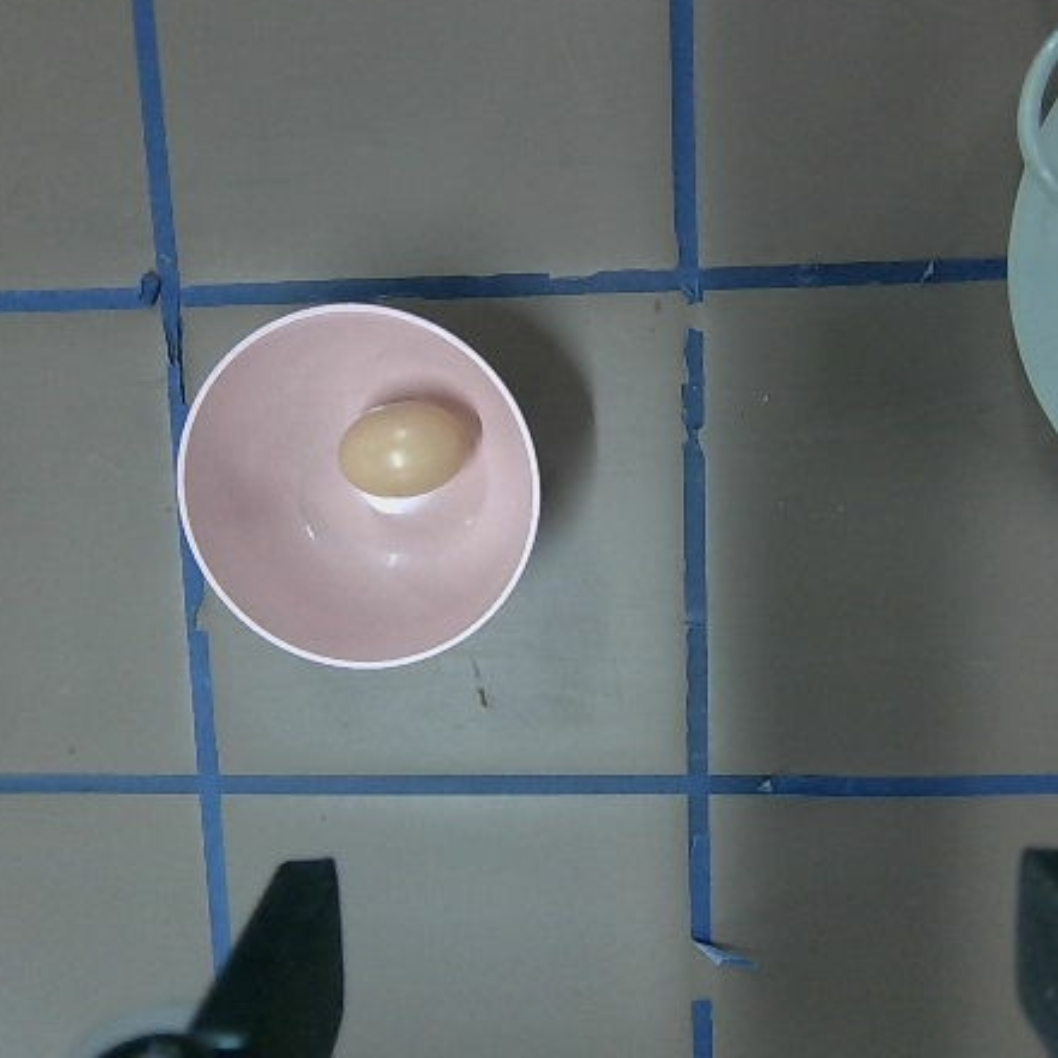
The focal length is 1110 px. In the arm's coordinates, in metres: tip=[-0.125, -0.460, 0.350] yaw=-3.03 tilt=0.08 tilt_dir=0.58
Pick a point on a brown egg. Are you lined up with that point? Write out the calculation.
Brown egg: at (404, 447)
Where the gripper would land: (670, 500)
Error right in the picture ≈ -0.113 m
Error up in the picture ≈ 0.029 m
Picture right, in the arm's axes = (cos(yaw), sin(yaw)) = (cos(-3.03), sin(-3.03)) = (-0.994, -0.111)
Picture up, in the arm's axes = (-sin(yaw), cos(yaw)) = (0.111, -0.994)
Move = error right * picture right + error up * picture up = -0.113 * (-0.994, -0.111) + 0.029 * (0.111, -0.994) = (0.116, -0.016) m
Target = tip + move = (-0.125, -0.460) + (0.116, -0.016) = (-0.009, -0.476) m
Length of the move = sqrt(0.116^2 + (-0.016)^2) = 0.117 m
Lined up (within 0.02 m)? 0.117 >= 0.02, so no
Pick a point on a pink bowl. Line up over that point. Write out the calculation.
Pink bowl: at (346, 584)
Where the gripper would land: (670, 500)
Error right in the picture ≈ -0.145 m
Error up in the picture ≈ -0.035 m
Picture right, in the arm's axes = (cos(yaw), sin(yaw)) = (cos(-3.03), sin(-3.03)) = (-0.994, -0.111)
Picture up, in the arm's axes = (-sin(yaw), cos(yaw)) = (0.111, -0.994)
Move = error right * picture right + error up * picture up = -0.145 * (-0.994, -0.111) + (-0.035) * (0.111, -0.994) = (0.140, 0.051) m
Target = tip + move = (-0.125, -0.460) + (0.140, 0.051) = (0.015, -0.409) m
Length of the move = sqrt(0.140^2 + 0.051^2) = 0.149 m
Lined up to begin with (within 0.02 m)? 0.149 >= 0.02, so no
